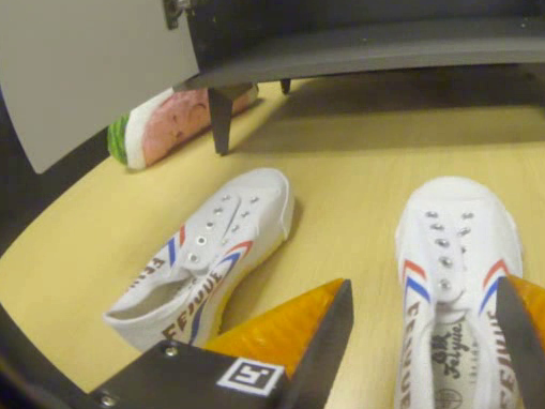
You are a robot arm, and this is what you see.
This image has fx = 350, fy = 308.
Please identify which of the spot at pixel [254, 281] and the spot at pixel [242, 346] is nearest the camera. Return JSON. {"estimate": "spot at pixel [242, 346]"}
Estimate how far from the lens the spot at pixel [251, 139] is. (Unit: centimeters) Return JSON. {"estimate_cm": 50.3}
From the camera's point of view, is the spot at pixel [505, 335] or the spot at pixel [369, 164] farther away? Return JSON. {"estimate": "spot at pixel [369, 164]"}
